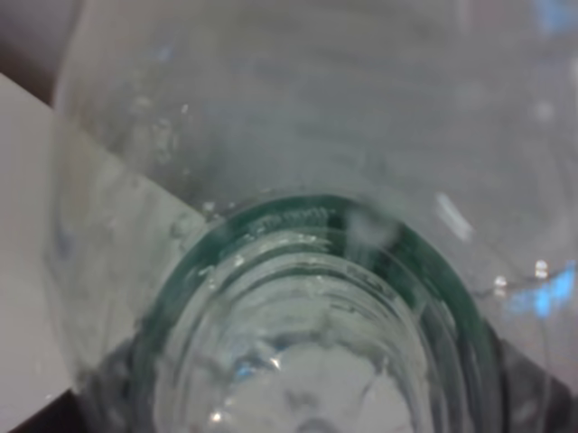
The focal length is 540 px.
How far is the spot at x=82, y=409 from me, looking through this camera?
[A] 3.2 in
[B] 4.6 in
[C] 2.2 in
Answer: A
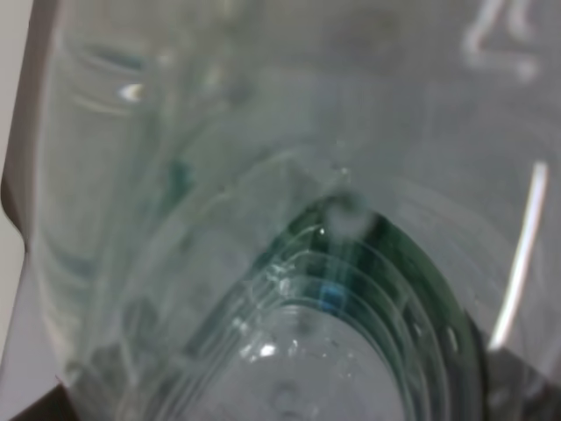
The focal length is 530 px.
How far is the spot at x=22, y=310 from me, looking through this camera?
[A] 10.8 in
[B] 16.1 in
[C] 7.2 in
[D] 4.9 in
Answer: A
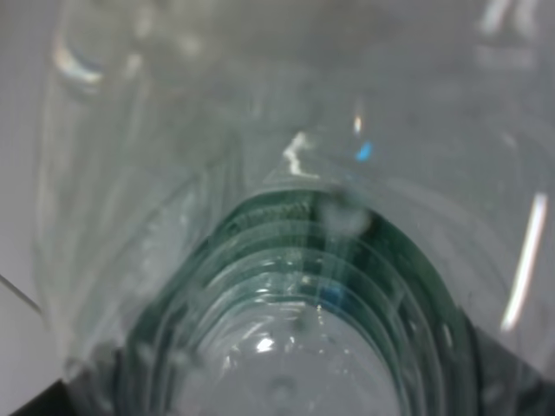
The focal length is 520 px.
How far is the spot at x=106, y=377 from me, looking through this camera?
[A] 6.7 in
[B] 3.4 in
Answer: B
